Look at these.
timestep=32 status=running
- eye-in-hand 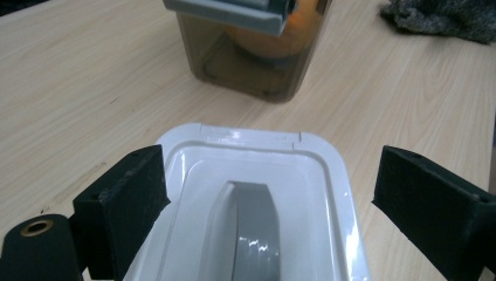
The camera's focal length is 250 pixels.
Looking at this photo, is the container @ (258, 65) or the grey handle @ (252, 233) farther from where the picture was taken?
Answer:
the container
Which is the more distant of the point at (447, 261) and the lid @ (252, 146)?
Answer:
the lid @ (252, 146)
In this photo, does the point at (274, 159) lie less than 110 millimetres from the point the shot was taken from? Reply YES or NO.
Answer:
NO
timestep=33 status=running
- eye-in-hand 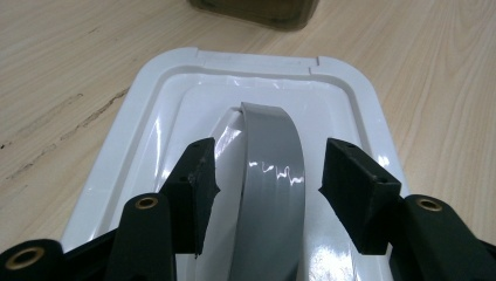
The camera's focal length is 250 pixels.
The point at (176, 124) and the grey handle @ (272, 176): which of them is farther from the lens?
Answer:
the point at (176, 124)
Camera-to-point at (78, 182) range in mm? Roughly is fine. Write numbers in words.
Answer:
one hundred forty-five millimetres
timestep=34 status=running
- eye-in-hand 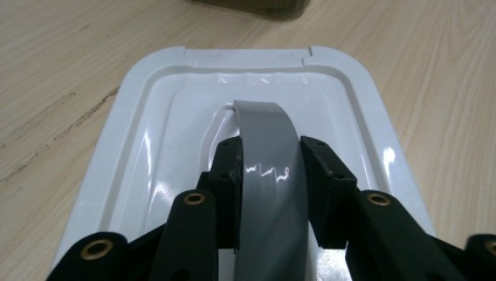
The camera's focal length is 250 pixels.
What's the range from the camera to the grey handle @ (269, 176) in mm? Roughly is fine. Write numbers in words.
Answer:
seventy-nine millimetres
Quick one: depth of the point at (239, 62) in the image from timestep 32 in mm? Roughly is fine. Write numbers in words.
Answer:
two hundred forty-six millimetres
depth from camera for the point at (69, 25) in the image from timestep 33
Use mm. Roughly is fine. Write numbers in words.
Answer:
two hundred twenty-five millimetres
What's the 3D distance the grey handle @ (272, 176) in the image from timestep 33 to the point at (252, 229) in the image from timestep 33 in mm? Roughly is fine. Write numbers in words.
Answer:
twenty-two millimetres
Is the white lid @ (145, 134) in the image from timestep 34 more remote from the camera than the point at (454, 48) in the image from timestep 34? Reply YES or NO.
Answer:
NO
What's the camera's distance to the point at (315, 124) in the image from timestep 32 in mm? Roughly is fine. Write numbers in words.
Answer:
two hundred sixty-three millimetres
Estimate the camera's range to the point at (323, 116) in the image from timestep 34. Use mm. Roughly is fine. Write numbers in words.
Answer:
one hundred fifty-nine millimetres
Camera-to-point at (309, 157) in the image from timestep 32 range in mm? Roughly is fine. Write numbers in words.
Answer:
two hundred twenty-four millimetres
